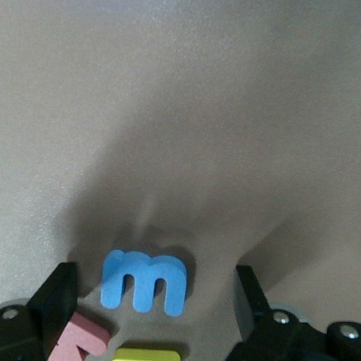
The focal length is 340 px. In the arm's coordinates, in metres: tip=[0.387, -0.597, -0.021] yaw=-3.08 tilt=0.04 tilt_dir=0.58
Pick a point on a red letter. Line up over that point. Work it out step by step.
Red letter: pixel (80, 339)
Spot straight below the gripper: (155, 287)
Error right in the picture ≈ -0.031 m
Error up in the picture ≈ -0.013 m
Picture right, in the arm's axes = (cos(yaw), sin(yaw)) = (cos(-3.08), sin(-3.08)) = (-0.998, -0.062)
Picture up, in the arm's axes = (-sin(yaw), cos(yaw)) = (0.062, -0.998)
Move = error right · picture right + error up · picture up = -0.031 · (-0.998, -0.062) + (-0.013) · (0.062, -0.998) = (0.030, 0.015) m
Goal = tip + move = (0.387, -0.597) + (0.030, 0.015) = (0.417, -0.582) m
Length of the move = √(0.030² + 0.015²) = 0.034 m
Already lined up (within 0.02 m)? 0.034 ≥ 0.02, so no
